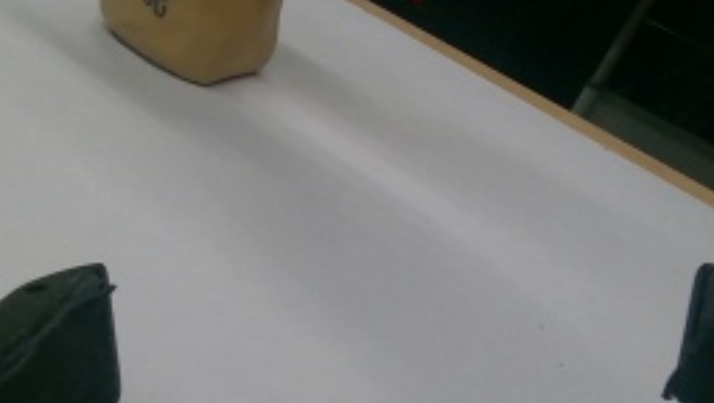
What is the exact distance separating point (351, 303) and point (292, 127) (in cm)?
11.3

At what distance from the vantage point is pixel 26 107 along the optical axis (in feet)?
0.743

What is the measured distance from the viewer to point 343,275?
8.12 inches

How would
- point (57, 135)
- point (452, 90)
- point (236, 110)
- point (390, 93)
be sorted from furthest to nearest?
1. point (452, 90)
2. point (390, 93)
3. point (236, 110)
4. point (57, 135)

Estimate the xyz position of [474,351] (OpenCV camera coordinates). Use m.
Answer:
(0.038, 0.049, 0.196)

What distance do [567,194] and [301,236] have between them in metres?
0.168

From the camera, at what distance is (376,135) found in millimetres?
303

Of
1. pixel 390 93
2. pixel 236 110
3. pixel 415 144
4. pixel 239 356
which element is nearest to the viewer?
pixel 239 356

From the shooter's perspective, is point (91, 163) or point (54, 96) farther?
point (54, 96)

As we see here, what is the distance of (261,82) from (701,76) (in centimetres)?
151.5

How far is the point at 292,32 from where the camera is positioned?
385 mm

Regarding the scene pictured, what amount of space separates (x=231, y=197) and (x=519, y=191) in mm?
151

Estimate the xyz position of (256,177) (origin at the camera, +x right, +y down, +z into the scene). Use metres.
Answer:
(-0.039, -0.009, 0.237)

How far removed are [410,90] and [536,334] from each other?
7.61 inches

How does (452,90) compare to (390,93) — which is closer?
(390,93)

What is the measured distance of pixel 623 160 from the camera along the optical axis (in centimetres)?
39.1

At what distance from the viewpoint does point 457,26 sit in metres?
1.827

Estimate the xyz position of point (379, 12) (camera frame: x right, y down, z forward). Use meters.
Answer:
(0.018, -0.155, 0.516)

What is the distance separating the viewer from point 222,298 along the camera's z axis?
0.179 meters

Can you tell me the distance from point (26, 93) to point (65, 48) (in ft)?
0.152

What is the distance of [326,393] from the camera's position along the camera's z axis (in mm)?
163

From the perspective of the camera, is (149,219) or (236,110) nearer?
(149,219)

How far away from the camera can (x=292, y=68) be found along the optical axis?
33.8cm
